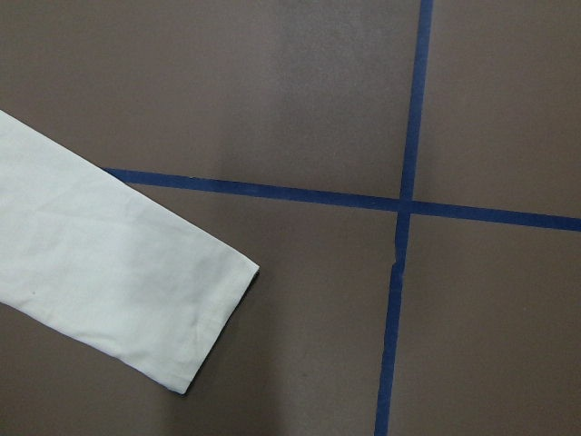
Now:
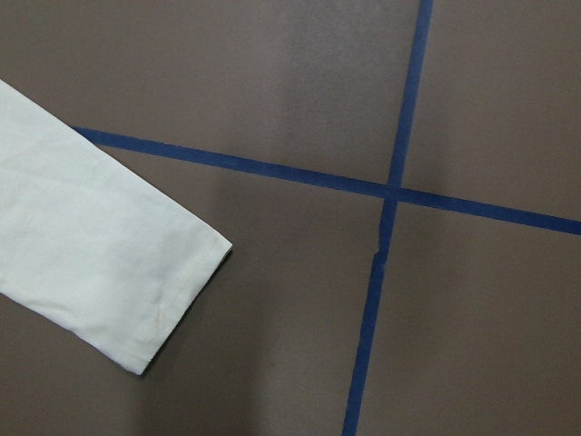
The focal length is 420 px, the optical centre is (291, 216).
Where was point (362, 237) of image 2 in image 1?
[380, 250]
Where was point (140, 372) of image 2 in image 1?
[183, 392]
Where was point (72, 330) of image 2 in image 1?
[117, 357]
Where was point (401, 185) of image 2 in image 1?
[413, 198]
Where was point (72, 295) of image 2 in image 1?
[115, 324]
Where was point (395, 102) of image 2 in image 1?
[401, 120]
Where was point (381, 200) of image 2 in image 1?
[395, 214]
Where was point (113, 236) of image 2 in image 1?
[148, 267]
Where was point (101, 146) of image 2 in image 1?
[131, 184]
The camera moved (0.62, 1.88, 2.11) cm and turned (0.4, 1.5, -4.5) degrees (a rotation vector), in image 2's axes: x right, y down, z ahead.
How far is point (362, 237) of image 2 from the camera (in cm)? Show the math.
In image 1: (380, 250)
Lens distortion: small
Without the rotation = (380, 250) rotated by (-0.4, -1.5, 4.5) degrees = (366, 259)
Shift in y = 259 - 237 = 22 px
Pixels from centre = 259 - 216 = 43 px
Depth = (focal length * move down - pixels from centre * move ahead) / shift = (420 * 1.88 - 43 * 2.11) / 22 = (789.6 - 90.73) / 22 = 698.87 / 22 = 31.8 cm
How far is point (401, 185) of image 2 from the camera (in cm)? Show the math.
In image 1: (413, 198)
Lens distortion: small
Without the rotation = (413, 198) rotated by (-0.4, -1.5, 4.5) degrees = (402, 210)
Shift in y = 210 - 185 = 25 px
Pixels from centre = 210 - 216 = -6 px
Depth = (focal length * move down - pixels from centre * move ahead) / shift = (420 * 1.88 - (-6) * 2.11) / 25 = (789.6 - (-12.66)) / 25 = 802.26 / 25 = 32.1 cm
